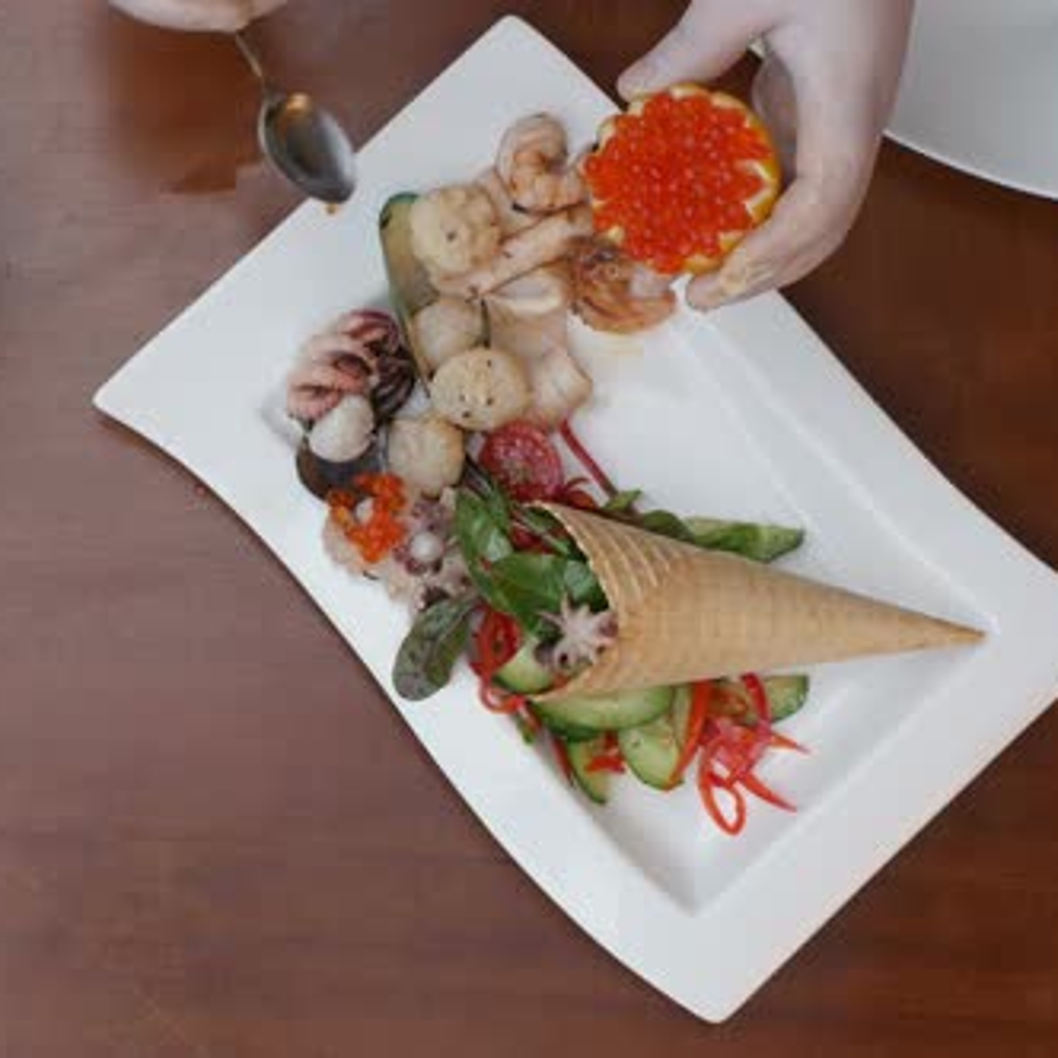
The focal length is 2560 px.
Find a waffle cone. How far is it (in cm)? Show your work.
Pixel: (724, 613)
Opposite edges: (607, 597), (979, 638)
Size in the image = √((979 − 607)² + (638 − 597)²) = 374 px
Physical size ≈ 13.0 cm
Depth = focal length × physical size ÷ size in the image = 2560 × 13.0 ÷ 374 = 89.0 cm
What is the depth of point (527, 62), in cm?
93.2
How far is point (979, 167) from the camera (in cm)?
92.6
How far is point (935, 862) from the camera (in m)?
0.925
